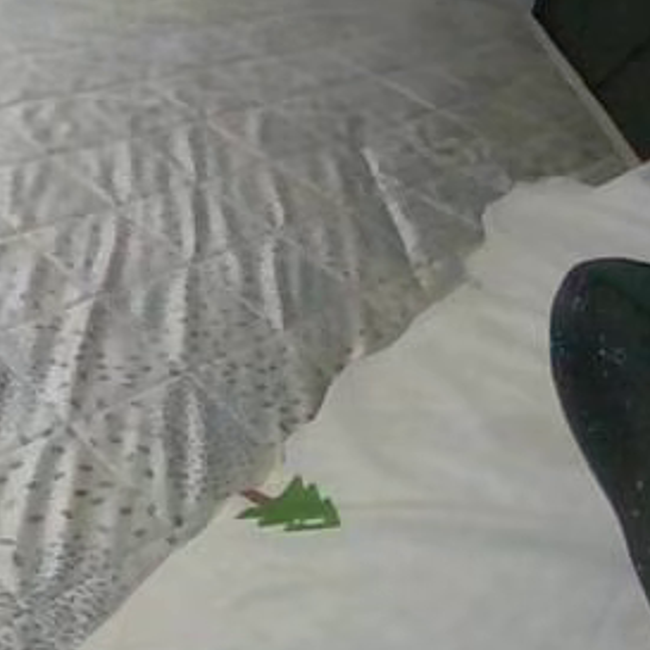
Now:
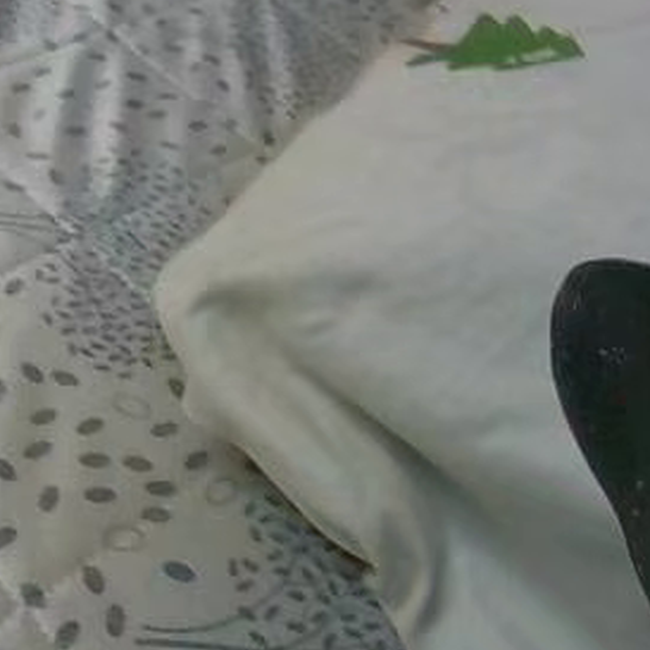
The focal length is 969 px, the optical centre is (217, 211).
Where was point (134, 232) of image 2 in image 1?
[70, 606]
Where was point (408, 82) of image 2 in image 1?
[233, 530]
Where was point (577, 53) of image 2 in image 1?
[336, 524]
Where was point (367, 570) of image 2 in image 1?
out of view
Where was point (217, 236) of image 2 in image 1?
[108, 643]
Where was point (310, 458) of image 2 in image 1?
out of view
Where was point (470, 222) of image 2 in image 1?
out of view
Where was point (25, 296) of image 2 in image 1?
out of view
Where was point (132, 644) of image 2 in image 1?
out of view
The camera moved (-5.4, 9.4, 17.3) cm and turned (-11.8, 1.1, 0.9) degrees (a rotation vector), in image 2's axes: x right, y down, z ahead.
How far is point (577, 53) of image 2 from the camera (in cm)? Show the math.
In image 1: (336, 524)
Lens distortion: small
Corrected for the turn = (336, 524) rotated by (11.8, -1.1, -0.9) degrees = (316, 313)
Parallax in x = 316 − 577 = -261 px
Pixels from centre = 316 − 217 = 99 px
Depth = (focal length × move right − pixels from centre × move ahead) ÷ parallax = (969 × (-5.4) − 99 × 17.3) ÷ (-261) = (-5232.6 − 1712.7) ÷ (-261) = -6945.3 ÷ (-261) = 26.6 cm
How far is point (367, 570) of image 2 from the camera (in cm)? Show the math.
In image 1: out of view, so can't triangulate
Depth by eye ≈ 28.4 cm
